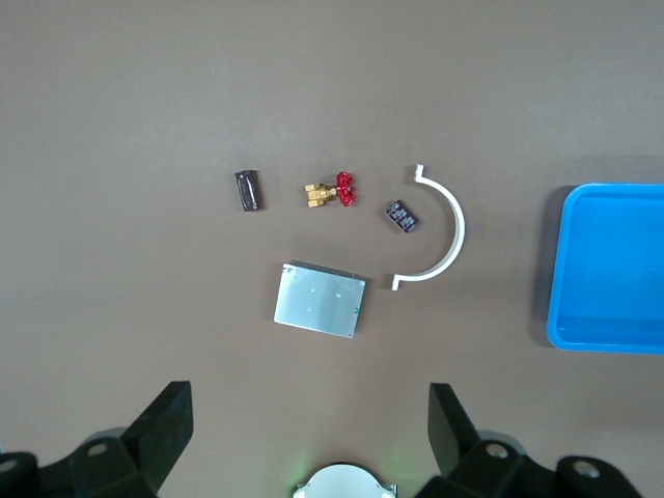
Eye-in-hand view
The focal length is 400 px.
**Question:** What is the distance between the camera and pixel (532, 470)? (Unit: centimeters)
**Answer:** 10.4

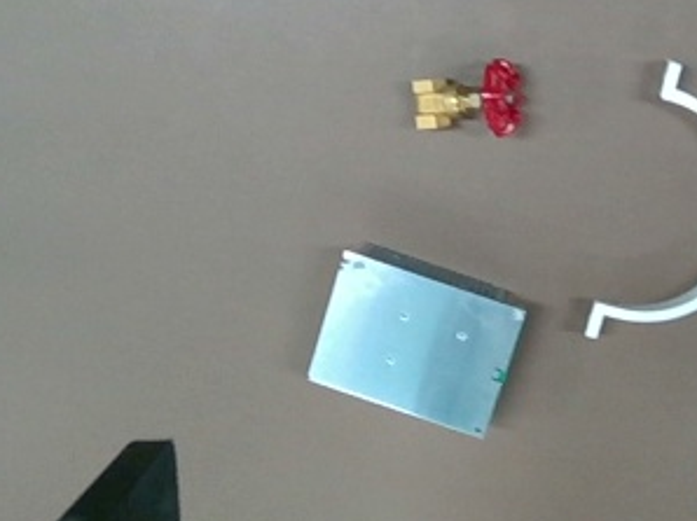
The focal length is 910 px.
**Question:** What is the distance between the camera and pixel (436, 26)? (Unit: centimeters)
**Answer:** 61.7

